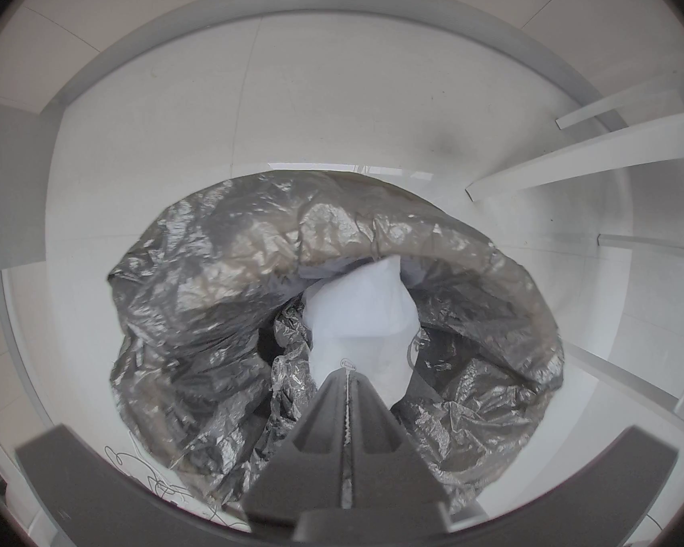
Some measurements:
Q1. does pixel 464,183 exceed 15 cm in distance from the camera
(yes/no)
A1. yes

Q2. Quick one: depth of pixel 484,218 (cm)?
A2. Approximately 30.2 cm.

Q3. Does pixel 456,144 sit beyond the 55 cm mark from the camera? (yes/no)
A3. no

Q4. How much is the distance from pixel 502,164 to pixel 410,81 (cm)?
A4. It's about 22.0 cm.

